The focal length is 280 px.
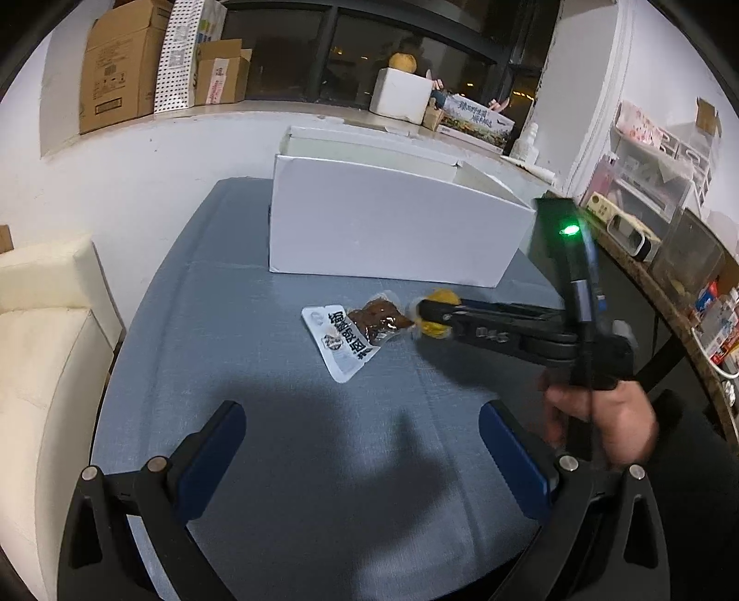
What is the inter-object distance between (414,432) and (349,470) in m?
0.055

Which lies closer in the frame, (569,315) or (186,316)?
(569,315)

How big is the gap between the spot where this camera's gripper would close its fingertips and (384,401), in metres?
0.075

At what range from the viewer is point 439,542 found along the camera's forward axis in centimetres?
13.1

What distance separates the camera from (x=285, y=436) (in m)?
0.165

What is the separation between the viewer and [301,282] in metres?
0.273

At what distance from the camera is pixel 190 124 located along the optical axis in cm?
37.0

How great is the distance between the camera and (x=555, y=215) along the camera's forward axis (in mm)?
133

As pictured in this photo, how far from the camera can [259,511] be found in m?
0.127

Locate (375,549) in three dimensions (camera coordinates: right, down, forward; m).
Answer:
(0.006, 0.132, 0.124)

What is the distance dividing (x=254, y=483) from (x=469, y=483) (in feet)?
0.464

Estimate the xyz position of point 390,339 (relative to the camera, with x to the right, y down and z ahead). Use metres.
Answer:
(0.023, 0.016, 0.246)

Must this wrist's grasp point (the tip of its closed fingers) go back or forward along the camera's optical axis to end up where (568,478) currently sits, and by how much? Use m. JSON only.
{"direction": "back", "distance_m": 0.076}

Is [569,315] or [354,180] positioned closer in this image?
[569,315]

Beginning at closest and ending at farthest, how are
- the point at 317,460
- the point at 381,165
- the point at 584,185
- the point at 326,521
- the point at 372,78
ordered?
the point at 326,521 → the point at 317,460 → the point at 381,165 → the point at 584,185 → the point at 372,78

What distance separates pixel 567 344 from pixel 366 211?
0.194m

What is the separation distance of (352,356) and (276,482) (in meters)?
0.113

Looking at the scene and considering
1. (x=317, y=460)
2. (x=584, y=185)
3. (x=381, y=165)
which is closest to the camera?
(x=317, y=460)

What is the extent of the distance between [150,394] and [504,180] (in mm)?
813

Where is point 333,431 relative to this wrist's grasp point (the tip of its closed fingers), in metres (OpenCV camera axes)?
(-0.020, 0.038, 0.045)

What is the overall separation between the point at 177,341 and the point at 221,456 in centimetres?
15.0

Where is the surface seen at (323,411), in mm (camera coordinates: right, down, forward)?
(-28, 62, 184)

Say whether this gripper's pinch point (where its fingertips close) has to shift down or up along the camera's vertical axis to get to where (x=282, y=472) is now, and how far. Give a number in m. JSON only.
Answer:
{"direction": "down", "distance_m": 0.056}

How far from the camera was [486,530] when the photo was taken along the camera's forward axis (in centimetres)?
13.9

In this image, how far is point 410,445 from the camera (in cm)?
17.9

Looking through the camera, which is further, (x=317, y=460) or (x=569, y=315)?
(x=317, y=460)

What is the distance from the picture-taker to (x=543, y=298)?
37.6cm
